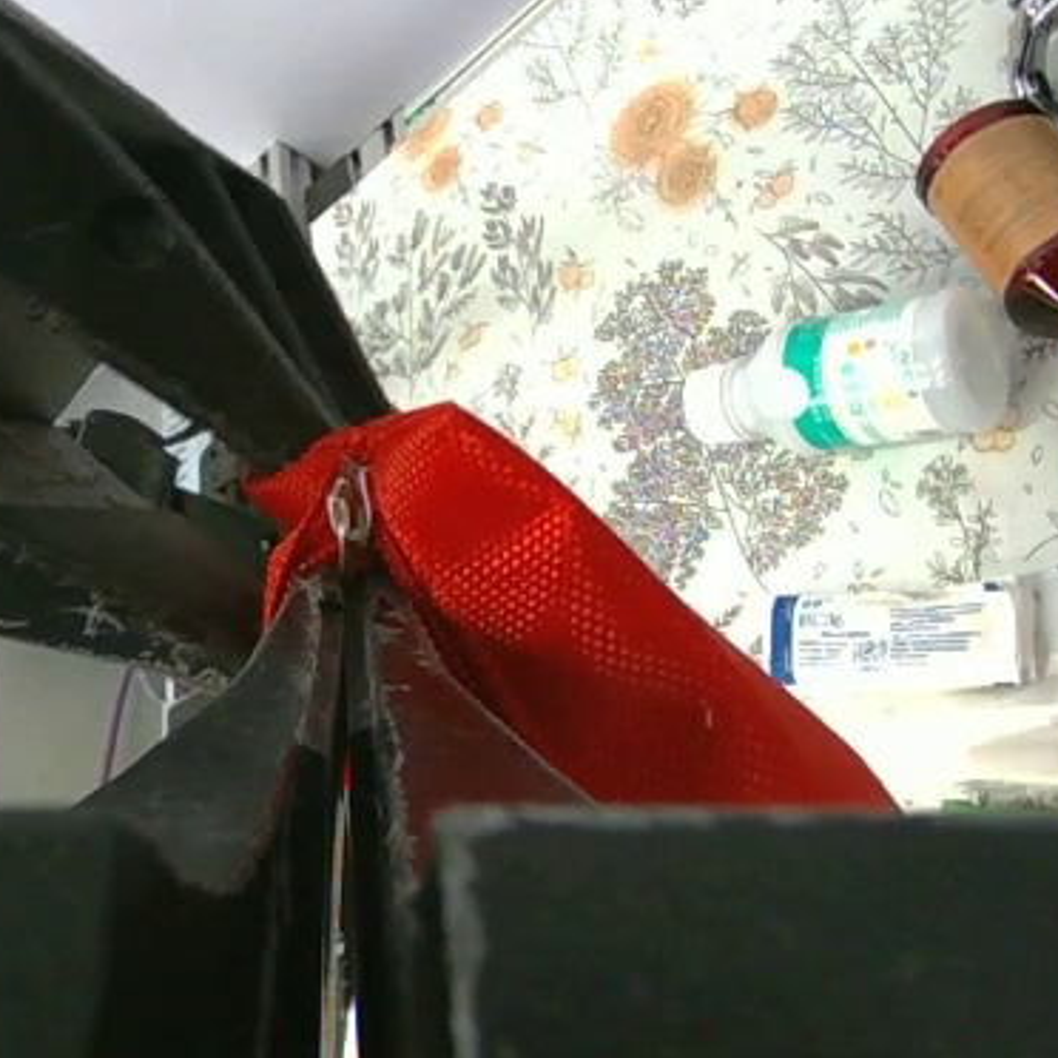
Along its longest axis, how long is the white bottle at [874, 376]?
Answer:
10.6cm
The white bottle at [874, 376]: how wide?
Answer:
4.2cm
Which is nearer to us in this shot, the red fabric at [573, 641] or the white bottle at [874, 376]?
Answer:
the red fabric
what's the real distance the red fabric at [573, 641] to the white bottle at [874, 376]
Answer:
29.7cm
